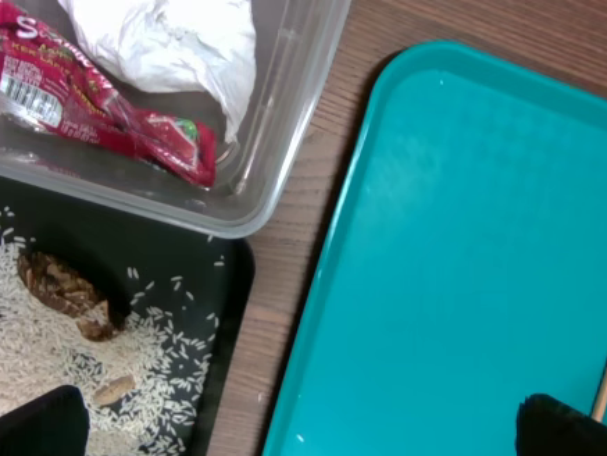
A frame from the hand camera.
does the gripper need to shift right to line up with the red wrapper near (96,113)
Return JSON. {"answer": false}
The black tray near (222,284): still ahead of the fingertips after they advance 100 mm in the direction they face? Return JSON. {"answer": true}
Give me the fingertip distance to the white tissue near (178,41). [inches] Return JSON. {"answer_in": 8.6}
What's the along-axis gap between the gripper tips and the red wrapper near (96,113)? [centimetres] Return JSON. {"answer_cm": 16.9}
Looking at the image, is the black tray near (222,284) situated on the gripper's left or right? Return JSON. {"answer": "left"}
